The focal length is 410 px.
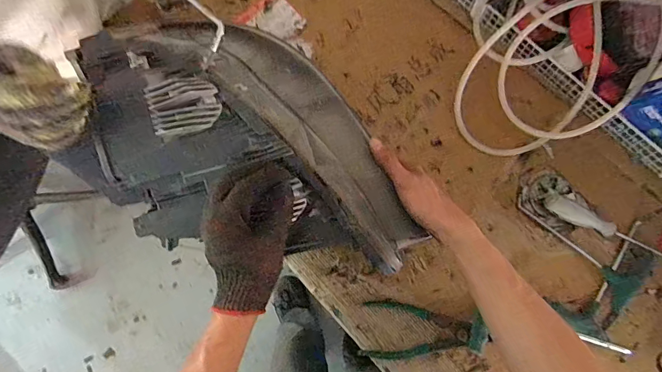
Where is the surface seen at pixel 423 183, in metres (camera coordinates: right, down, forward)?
(0.111, -0.003, 0.482)

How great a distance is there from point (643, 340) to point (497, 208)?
10.95 inches

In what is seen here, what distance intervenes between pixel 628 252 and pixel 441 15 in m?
0.492

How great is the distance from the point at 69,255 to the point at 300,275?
4.465ft

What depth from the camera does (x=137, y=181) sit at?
504 mm

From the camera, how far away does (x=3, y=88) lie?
42.6 cm

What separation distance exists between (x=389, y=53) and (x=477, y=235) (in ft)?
1.278

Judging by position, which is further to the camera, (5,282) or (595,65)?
(5,282)

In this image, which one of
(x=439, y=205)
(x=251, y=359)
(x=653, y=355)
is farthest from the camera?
(x=251, y=359)

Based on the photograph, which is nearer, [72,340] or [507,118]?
[507,118]

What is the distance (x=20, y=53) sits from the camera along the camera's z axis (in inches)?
17.76

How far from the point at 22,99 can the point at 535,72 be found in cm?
71.0

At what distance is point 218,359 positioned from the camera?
40.1 centimetres

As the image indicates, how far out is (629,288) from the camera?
0.589 meters

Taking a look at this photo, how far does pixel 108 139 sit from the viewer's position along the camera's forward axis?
50.2 cm

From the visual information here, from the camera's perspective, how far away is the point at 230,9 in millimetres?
722

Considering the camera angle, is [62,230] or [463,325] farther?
[62,230]

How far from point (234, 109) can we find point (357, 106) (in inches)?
10.23

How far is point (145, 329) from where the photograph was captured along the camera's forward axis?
152.7 centimetres

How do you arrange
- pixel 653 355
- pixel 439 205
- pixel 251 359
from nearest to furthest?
pixel 439 205, pixel 653 355, pixel 251 359

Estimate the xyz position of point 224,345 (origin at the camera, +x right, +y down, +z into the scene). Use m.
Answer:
(-0.107, 0.160, 0.410)

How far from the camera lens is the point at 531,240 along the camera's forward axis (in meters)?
0.611

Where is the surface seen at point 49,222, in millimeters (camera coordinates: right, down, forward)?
(-1059, 140, 1582)
